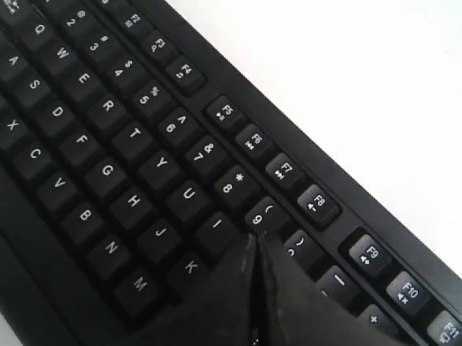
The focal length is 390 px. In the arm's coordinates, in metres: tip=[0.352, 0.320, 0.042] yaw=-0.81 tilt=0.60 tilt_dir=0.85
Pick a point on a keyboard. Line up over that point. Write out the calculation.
Keyboard: pixel (142, 149)
Going straight down, the gripper lands at: (258, 279)
Offset right in the image ~ -0.052 m
Offset up in the image ~ 0.055 m
Image right, in the arm's axes = (cos(yaw), sin(yaw)) = (cos(-0.81), sin(-0.81)) = (0.689, -0.724)
Image up, in the arm's axes = (-sin(yaw), cos(yaw)) = (0.724, 0.689)
Move = offset right * image right + offset up * image up = -0.052 * (0.689, -0.724) + 0.055 * (0.724, 0.689) = (0.004, 0.076) m
New position = tip + move = (0.352, 0.320) + (0.004, 0.076) = (0.356, 0.396) m
Length of the move = sqrt(0.004**2 + 0.076**2) = 0.076 m
Lined up to begin with (within 0.02 m)? 0.076 >= 0.02, so no
